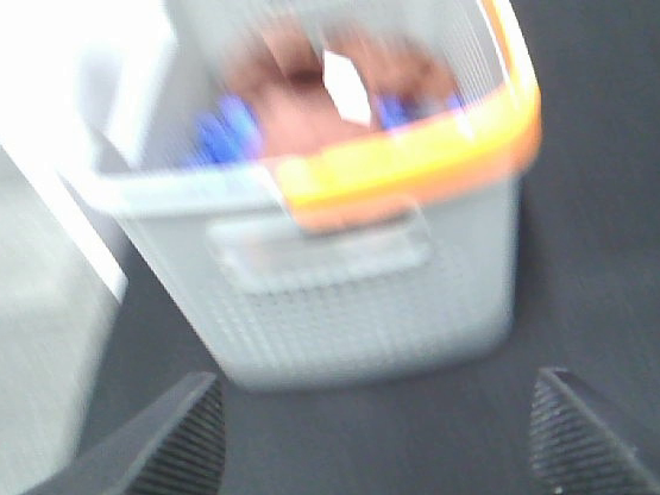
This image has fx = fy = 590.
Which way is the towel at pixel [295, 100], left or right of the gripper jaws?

left

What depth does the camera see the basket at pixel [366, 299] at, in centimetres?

37.7

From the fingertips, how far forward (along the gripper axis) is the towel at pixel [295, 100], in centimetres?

43.2

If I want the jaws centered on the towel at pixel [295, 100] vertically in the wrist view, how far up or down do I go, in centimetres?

up: 2.0

